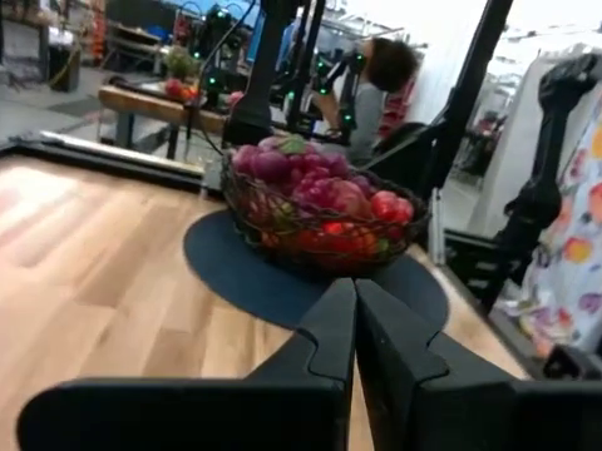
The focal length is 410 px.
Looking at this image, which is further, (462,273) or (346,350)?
(462,273)

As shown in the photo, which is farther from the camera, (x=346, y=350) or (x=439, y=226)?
(x=439, y=226)

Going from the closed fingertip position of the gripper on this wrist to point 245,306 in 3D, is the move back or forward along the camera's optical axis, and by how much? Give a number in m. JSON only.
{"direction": "forward", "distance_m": 0.329}

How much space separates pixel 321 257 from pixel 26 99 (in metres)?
5.245

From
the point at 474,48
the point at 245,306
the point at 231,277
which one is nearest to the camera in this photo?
the point at 245,306

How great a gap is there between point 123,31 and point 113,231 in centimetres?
567.9

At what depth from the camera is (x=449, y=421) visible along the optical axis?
1.84 inches

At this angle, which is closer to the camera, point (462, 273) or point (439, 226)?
point (439, 226)

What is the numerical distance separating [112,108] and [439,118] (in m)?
1.390

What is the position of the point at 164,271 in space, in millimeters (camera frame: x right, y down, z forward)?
(-154, 52, 471)

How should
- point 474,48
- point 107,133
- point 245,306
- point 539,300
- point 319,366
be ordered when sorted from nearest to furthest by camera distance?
point 319,366, point 245,306, point 474,48, point 107,133, point 539,300

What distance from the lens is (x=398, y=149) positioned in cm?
74.2

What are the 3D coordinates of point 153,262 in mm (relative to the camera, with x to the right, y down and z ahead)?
(-171, 43, 483)

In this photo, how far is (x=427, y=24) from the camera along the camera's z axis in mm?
4554

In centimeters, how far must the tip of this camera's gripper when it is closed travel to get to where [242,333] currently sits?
31.0

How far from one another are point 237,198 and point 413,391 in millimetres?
489

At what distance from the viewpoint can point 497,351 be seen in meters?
0.474

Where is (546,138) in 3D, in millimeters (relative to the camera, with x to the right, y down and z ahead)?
(531, -189, 845)

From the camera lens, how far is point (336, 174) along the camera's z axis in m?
0.639

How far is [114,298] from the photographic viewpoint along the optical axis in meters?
0.402

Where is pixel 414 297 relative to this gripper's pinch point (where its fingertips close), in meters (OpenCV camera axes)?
(0.139, 0.079, 0.438)

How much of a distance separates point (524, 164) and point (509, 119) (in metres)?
0.370

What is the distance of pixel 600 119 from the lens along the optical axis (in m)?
2.406

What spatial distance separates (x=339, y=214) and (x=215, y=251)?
172 millimetres

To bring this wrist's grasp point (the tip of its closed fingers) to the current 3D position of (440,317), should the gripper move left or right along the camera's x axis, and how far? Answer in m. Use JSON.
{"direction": "right", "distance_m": 0.164}

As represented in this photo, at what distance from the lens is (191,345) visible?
1.199 ft

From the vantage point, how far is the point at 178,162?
86.4 cm
